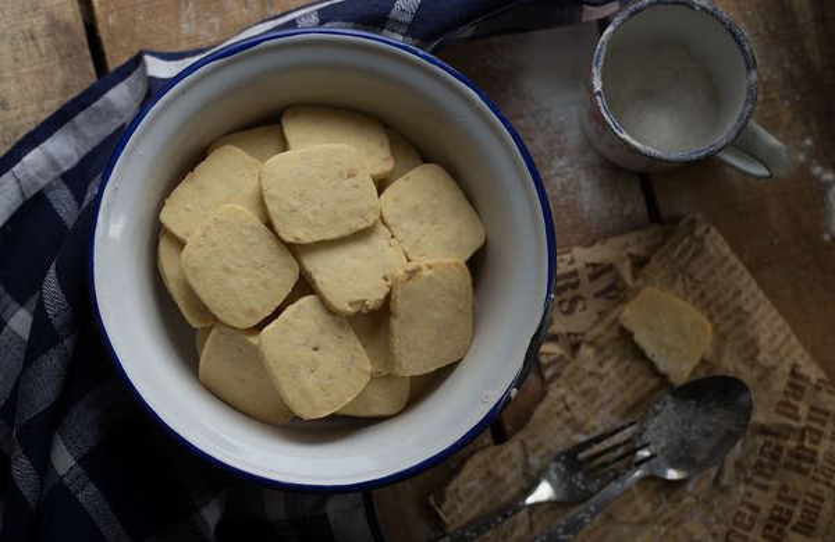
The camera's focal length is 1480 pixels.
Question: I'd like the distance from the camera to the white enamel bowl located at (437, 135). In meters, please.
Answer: Roughly 0.704 m.

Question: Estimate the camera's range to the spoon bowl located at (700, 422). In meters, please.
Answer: Roughly 0.782 m.

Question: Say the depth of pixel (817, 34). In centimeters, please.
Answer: I'd say 81.6 cm.

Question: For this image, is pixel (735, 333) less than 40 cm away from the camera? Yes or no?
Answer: No.

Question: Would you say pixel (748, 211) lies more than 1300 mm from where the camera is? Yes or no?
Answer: No.

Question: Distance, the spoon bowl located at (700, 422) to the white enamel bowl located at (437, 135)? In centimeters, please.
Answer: It comes to 21.6 cm.

